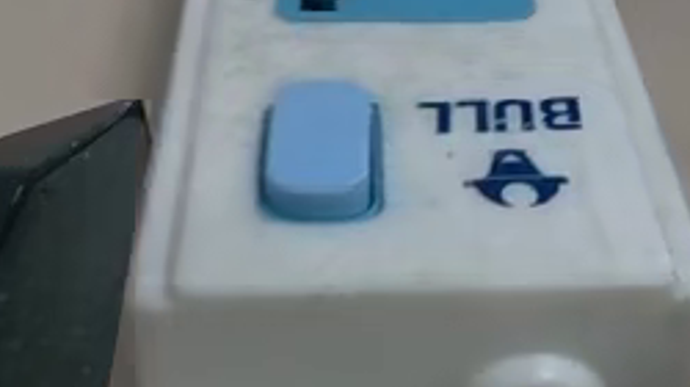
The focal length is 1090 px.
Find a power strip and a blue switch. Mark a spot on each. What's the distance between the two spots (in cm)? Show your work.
Power strip: at (415, 214), depth ≈ 11.0 cm
Blue switch: at (324, 125), depth ≈ 11.6 cm
Difference across the image ≈ 1.3 cm
Depth difference = 11.6 - 11.0 = 0.6 cm
Distance = sqrt(difference across the image^2 + depth difference^2) = sqrt(1.3^2 + 0.6^2) = 1.4 cm
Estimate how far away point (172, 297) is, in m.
0.102
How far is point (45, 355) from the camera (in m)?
0.075
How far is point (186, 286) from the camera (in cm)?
10.2
